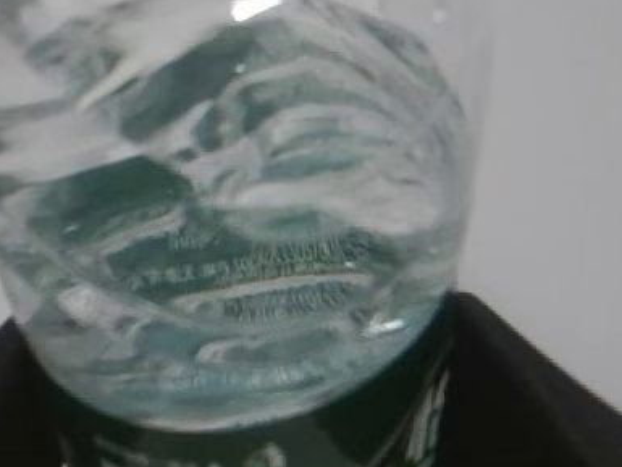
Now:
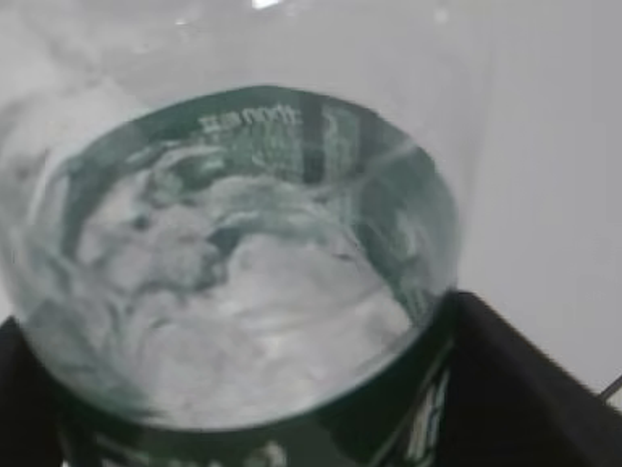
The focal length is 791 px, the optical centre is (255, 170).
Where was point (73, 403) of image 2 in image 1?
on the gripper
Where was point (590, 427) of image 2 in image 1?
on the gripper
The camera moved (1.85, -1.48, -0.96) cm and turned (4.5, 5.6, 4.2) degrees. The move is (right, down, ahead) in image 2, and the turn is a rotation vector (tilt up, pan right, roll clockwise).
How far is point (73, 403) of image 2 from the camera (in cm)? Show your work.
Same point in image 1: it moves with the camera, so can't triangulate
Estimated depth ≈ 9.1 cm
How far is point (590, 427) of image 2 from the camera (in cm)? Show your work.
Same point in image 1: it moves with the camera, so can't triangulate
Estimated depth ≈ 8.1 cm
